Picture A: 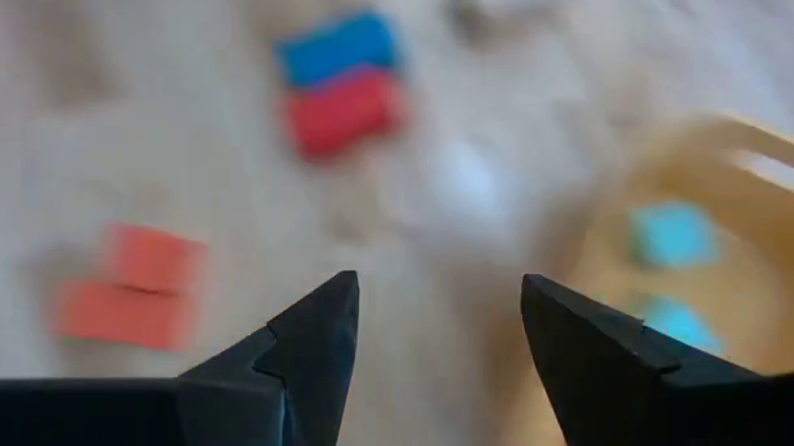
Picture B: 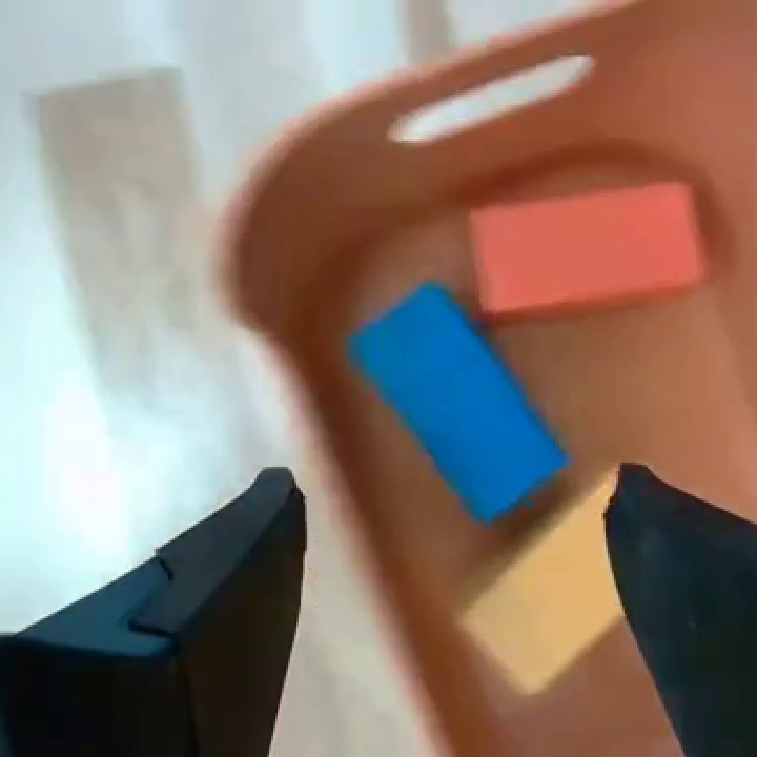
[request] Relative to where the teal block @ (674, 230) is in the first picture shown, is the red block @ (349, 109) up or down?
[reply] Up
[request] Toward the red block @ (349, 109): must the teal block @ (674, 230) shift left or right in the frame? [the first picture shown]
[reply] Left
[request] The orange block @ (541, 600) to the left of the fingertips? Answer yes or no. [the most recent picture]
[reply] No
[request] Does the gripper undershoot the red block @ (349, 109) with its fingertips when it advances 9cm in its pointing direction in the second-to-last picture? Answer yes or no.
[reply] Yes
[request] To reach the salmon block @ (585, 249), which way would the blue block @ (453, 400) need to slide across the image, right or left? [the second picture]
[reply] Right
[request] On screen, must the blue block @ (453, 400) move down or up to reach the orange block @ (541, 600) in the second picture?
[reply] Down
